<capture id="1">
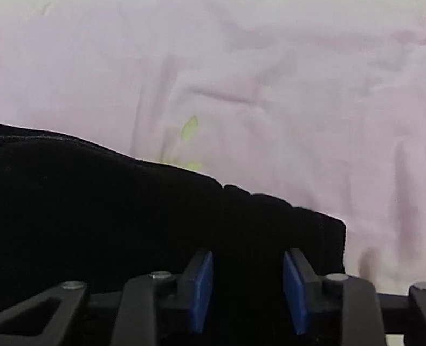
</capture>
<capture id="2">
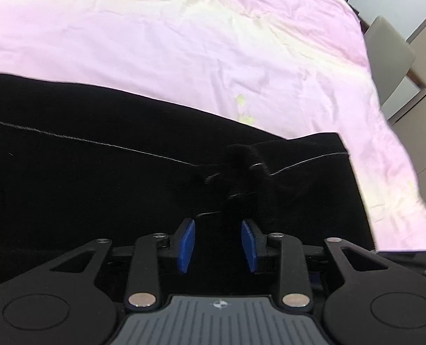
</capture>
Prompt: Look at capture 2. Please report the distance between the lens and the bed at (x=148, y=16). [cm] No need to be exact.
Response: 40

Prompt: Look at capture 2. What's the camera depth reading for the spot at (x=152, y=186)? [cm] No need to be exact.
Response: 22

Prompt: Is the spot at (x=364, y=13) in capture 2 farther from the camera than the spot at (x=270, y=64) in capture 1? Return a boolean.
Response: true

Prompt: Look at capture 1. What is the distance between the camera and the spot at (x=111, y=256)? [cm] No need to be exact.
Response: 18

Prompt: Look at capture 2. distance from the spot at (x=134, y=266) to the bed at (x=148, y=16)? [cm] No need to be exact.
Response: 45

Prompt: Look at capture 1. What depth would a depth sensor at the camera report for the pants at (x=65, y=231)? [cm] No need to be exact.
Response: 19

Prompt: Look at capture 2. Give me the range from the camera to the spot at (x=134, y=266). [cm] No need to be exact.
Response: 8

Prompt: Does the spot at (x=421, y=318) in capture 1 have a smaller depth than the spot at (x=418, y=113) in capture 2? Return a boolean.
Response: true

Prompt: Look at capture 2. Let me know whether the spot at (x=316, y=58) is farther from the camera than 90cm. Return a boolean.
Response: false

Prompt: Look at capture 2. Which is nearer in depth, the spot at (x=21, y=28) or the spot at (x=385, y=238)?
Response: spot at (x=21, y=28)

